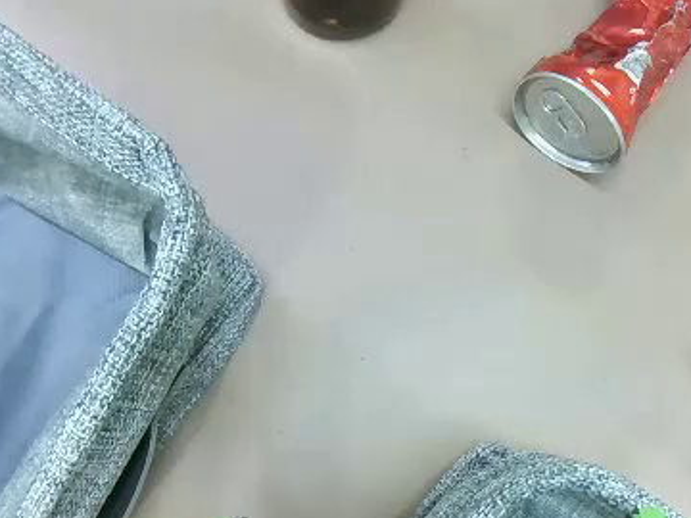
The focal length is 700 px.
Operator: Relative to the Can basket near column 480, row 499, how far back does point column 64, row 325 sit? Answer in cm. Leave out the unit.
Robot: 8.8
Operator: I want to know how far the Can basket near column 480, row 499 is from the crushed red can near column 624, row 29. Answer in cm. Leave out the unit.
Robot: 21.1
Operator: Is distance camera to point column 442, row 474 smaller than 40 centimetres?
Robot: Yep
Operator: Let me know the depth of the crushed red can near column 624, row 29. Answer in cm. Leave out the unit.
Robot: 27.3
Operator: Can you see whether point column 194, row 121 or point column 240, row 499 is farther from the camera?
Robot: point column 194, row 121
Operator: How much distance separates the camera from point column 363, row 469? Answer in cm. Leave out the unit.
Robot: 25.6
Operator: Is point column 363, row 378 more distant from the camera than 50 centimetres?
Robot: Nope
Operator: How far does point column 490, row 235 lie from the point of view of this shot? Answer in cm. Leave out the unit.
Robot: 28.2
